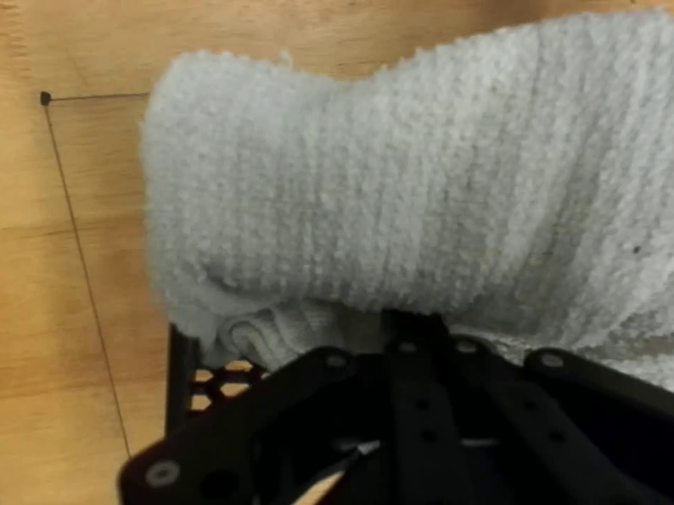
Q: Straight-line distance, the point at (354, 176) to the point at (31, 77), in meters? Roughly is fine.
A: I get 0.19 m.
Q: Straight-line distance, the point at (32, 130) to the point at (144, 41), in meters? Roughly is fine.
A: I get 0.07 m.
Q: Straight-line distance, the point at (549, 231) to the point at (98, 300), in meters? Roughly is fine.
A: I get 0.23 m.
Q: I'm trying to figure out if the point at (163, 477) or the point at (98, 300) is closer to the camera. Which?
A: The point at (163, 477) is nearer.
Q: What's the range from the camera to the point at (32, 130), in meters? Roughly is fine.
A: I'd say 0.23 m.
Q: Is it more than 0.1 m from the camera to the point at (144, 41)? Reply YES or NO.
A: YES.
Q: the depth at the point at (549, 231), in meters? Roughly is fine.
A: Somewhere near 0.12 m.
